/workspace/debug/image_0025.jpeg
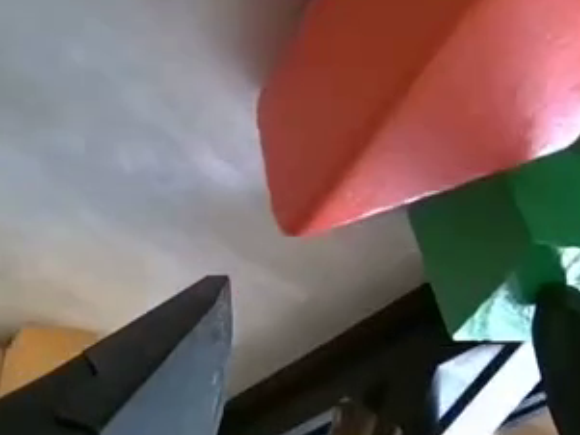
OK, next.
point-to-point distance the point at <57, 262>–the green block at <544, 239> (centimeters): 9.9
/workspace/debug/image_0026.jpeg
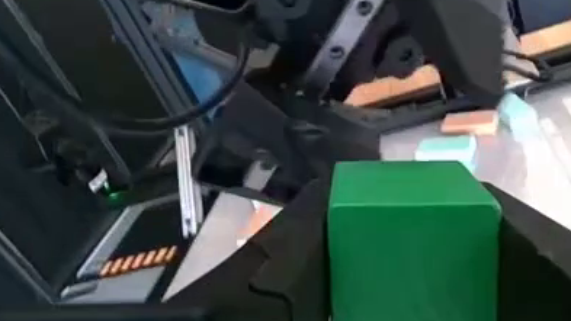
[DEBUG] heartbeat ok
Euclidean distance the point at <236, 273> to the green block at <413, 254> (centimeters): 3.1
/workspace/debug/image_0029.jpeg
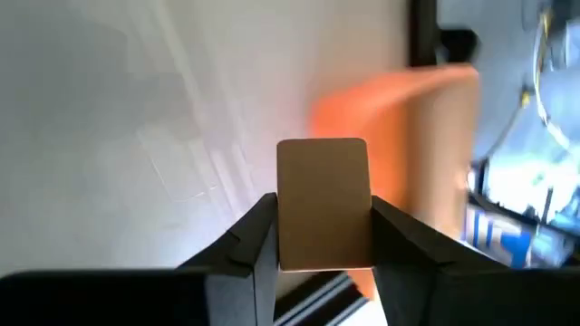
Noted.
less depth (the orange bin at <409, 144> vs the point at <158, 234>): point at <158, 234>
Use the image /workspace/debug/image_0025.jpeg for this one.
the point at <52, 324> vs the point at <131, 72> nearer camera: point at <131, 72>
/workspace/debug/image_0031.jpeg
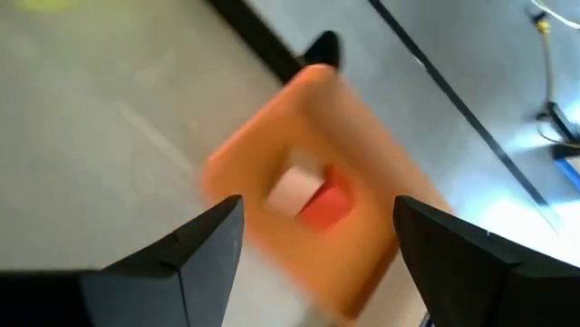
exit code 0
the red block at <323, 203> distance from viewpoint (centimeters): 25.0
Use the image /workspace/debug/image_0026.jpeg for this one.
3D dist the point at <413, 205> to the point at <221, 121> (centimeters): 11.8
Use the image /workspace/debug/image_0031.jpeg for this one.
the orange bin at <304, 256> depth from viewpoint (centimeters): 25.2
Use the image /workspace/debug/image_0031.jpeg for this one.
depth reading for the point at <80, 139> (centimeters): 20.6
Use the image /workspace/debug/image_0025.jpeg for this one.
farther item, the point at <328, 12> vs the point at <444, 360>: point at <444, 360>
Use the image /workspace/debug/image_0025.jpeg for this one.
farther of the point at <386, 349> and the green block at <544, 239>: point at <386, 349>
